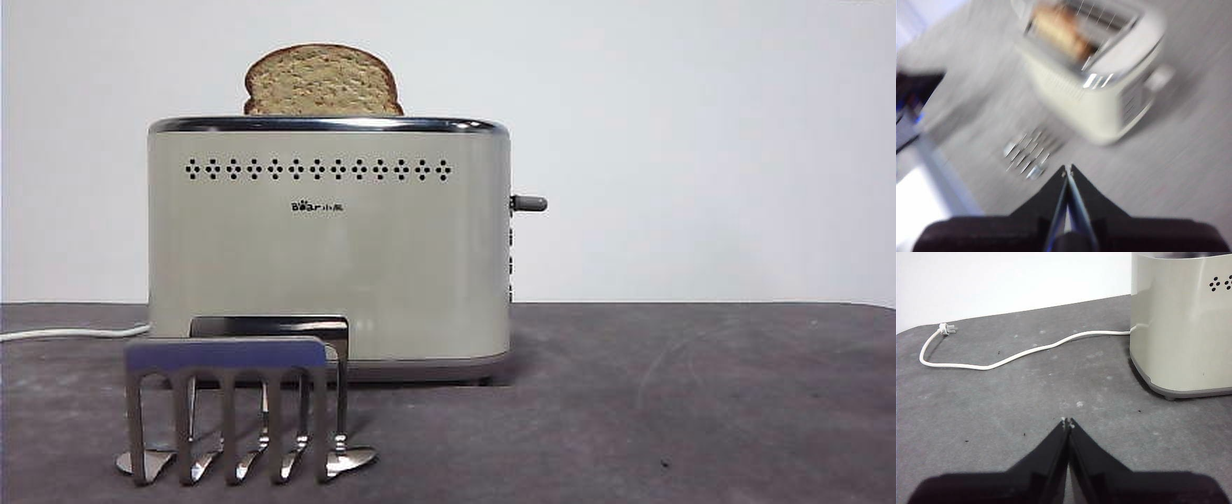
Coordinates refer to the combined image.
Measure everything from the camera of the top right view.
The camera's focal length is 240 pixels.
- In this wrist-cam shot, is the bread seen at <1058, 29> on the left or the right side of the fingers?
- Left
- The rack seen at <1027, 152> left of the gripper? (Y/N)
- Y
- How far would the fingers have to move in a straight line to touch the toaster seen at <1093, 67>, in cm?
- About 24.9 centimetres
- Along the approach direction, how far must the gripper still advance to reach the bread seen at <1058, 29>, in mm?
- About 318 millimetres
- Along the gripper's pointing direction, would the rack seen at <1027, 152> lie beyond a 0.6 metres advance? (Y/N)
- N
